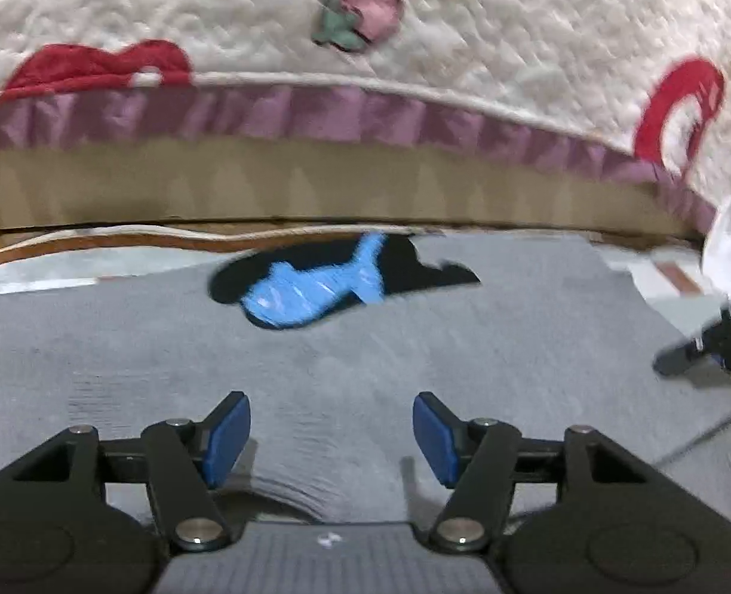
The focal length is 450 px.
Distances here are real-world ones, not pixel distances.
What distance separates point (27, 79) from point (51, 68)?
26 mm

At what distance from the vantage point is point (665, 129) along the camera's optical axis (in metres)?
0.431

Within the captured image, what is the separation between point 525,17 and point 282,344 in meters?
0.366

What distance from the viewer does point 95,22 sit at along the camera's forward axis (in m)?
0.249

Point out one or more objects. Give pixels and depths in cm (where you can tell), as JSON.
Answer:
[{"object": "purple frill", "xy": [262, 113], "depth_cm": 34.8}, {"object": "folded grey knit sweater", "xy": [322, 358]}]

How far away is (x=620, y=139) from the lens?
0.446 meters

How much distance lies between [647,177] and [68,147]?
63.5cm

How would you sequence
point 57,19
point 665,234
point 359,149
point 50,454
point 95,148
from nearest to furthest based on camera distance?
point 50,454 → point 57,19 → point 95,148 → point 359,149 → point 665,234

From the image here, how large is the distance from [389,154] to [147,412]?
0.316 m

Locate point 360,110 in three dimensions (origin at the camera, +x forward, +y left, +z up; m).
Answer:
(0.367, 0.002, 0.164)

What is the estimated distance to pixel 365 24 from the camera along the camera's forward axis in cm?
32.0

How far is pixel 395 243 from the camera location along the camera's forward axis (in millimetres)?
345

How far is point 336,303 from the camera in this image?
0.937 ft

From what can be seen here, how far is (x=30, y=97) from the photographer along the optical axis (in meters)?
0.263

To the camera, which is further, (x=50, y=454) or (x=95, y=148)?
(x=95, y=148)

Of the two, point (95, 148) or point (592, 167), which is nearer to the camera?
point (95, 148)

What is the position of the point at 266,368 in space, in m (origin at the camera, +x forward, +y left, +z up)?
(0.233, 0.053, -0.039)

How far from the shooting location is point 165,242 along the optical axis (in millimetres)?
362
